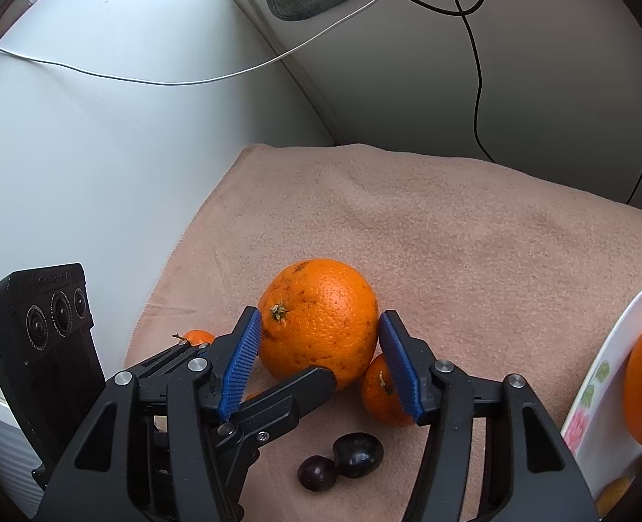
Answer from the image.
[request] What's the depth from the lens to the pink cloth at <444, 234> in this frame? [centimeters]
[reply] 14.9 centimeters
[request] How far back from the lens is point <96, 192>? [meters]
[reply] 0.188 meters
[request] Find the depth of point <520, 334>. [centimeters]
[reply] 10.5 centimeters
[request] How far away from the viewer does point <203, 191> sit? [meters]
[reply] 0.294 meters
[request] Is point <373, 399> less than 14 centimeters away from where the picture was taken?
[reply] yep
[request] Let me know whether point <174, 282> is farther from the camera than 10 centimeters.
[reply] yep
